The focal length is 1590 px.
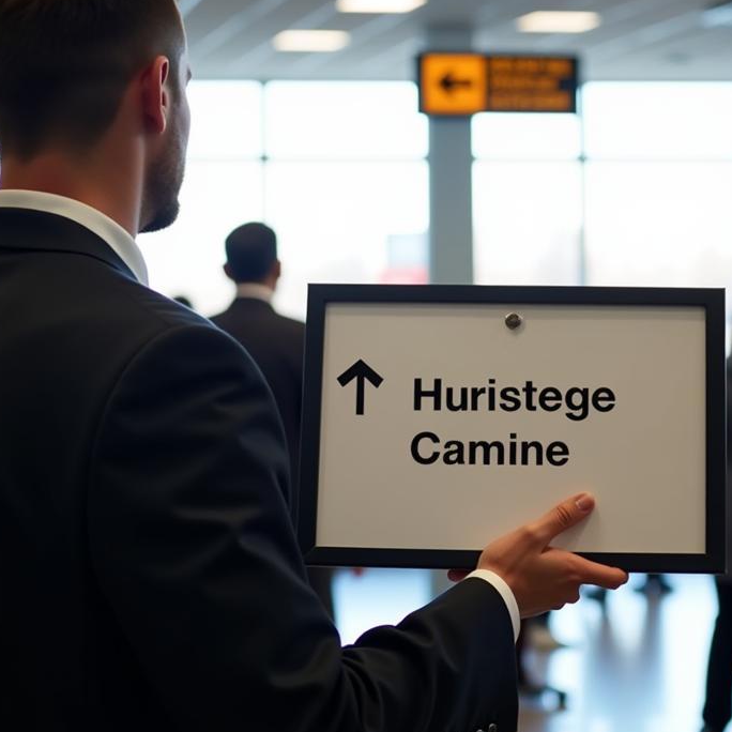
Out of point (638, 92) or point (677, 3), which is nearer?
point (677, 3)

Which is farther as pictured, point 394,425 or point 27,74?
point 394,425

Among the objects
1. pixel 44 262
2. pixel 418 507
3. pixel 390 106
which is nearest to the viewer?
pixel 44 262

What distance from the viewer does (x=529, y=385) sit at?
1512 millimetres

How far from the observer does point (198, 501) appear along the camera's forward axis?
1111 mm

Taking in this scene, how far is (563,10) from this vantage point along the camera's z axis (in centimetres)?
1202

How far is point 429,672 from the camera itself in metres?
1.25

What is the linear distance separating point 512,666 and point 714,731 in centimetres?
550

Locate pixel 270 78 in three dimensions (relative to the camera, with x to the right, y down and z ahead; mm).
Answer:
(-919, -2753, 15313)

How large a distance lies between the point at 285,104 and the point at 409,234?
5.72 feet

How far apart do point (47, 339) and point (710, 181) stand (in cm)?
1527

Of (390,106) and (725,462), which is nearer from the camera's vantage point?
(725,462)

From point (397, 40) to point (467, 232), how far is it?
5.89ft

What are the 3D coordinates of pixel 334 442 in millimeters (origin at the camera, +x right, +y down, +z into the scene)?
(-30, 73, 1520)

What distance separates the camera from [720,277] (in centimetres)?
1599

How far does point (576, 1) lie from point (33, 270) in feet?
35.8

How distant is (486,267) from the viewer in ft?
51.0

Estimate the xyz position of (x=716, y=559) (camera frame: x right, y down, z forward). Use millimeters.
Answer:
(328, 181, 1493)

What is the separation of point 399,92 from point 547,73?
375 centimetres

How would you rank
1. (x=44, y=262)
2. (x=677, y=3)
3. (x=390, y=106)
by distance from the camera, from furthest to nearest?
1. (x=390, y=106)
2. (x=677, y=3)
3. (x=44, y=262)

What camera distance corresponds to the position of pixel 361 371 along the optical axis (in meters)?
1.53

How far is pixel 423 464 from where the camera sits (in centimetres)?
151

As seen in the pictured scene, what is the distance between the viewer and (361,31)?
12816 millimetres
